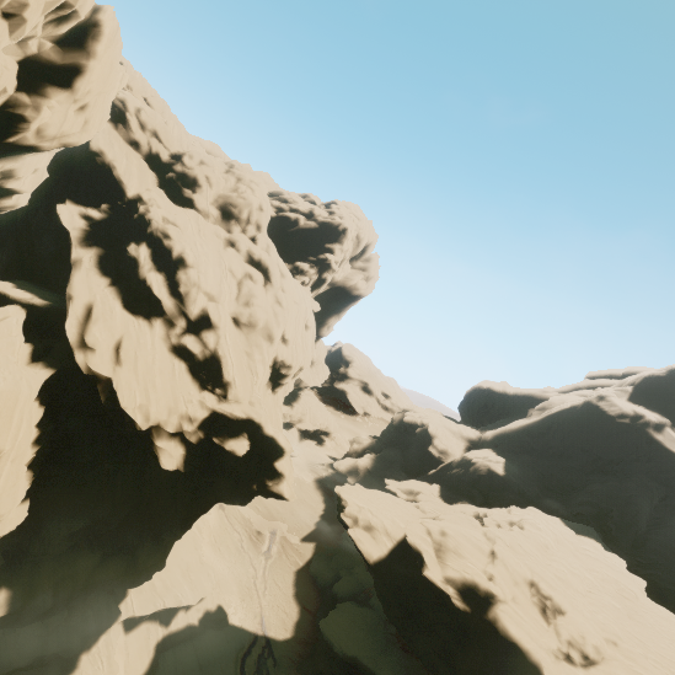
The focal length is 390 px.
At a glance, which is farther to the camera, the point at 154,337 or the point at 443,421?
the point at 443,421

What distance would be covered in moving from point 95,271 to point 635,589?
5826cm

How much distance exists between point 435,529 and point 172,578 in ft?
84.1

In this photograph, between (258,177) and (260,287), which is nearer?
(260,287)

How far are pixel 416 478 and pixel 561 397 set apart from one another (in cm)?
3198

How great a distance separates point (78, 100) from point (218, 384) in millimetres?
20769

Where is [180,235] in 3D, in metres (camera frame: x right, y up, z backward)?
(-14.65, 9.47, -36.90)

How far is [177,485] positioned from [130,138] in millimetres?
35895

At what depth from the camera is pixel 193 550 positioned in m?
43.2

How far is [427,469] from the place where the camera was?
7212 cm

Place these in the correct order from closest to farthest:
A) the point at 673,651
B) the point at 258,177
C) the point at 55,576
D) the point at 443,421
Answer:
the point at 55,576, the point at 673,651, the point at 258,177, the point at 443,421

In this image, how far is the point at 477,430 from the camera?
76.2m

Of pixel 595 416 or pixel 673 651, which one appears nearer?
pixel 673 651

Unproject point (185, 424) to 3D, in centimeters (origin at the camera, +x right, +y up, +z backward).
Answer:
(-1149, -659, -2953)

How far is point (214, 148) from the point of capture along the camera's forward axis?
3159 inches

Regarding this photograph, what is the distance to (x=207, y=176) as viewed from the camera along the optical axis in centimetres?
4495

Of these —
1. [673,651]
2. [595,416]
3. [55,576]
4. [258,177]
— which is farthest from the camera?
[595,416]

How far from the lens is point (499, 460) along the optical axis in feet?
195

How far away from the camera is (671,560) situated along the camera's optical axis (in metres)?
46.7

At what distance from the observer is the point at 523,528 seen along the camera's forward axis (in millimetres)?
41345

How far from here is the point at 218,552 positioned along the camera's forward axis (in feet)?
159

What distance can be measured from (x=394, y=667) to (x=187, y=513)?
2557 centimetres

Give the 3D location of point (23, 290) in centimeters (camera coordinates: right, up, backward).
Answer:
(-2328, 345, -2940)
